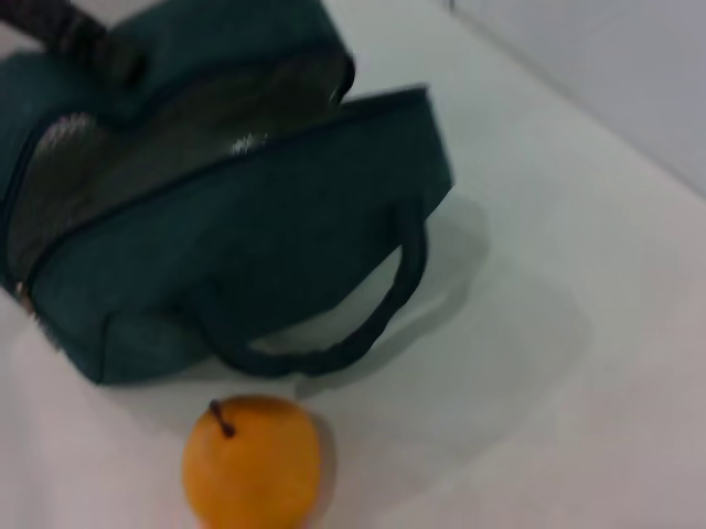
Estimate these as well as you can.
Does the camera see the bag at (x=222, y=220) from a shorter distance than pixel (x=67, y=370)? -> yes
